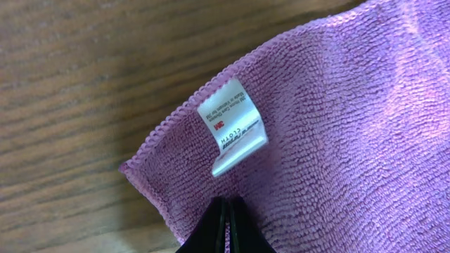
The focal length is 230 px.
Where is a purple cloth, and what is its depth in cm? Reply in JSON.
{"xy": [342, 187], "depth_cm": 8.6}
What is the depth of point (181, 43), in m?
0.09
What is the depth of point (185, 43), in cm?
9.0
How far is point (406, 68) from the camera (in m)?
0.09
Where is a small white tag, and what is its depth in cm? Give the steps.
Location: (228, 112)
Edges: (208, 98), (244, 158)
Size in the image = sqrt((244 - 208)^2 + (158 - 98)^2) = 70 px
Actual size ≈ 2.7 cm
Distance from the camera = focal length * actual size / size in the image = 230 * 2.7 / 70 = 8.9 cm
